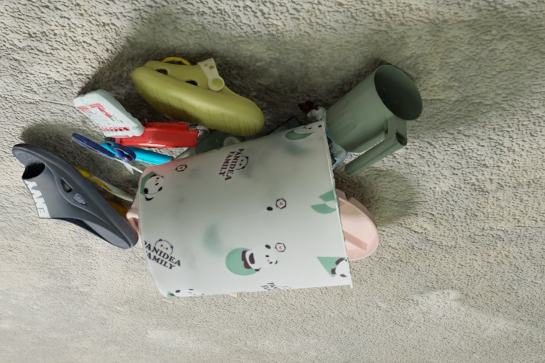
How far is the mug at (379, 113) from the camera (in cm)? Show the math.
Edges: (337, 145), (414, 82)
Actual size across the view ≈ 13.1 cm
Size in the image = √((414 - 337)² + (145 - 82)²) = 99 px
Focal length ≈ 660 px
Depth = focal length × actual size / size in the image = 660 × 13.1 / 99 = 87.3 cm
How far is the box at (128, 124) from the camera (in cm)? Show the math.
Edges: (74, 99), (193, 146)
Actual size across the view ≈ 18.1 cm
Size in the image = √((193 - 74)² + (146 - 99)²) = 128 px
Depth = focal length × actual size / size in the image = 660 × 18.1 / 128 = 93.3 cm
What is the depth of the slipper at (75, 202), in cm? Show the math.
Edges: (14, 146), (130, 248)
Actual size across the view ≈ 25.9 cm
Size in the image = √((130 - 14)² + (248 - 146)²) = 154 px
Depth = focal length × actual size / size in the image = 660 × 25.9 / 154 = 111.0 cm
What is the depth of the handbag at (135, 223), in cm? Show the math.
Edges: (134, 196), (236, 297)
Actual size across the view ≈ 25.1 cm
Size in the image = √((236 - 134)² + (297 - 196)²) = 144 px
Depth = focal length × actual size / size in the image = 660 × 25.1 / 144 = 115.0 cm
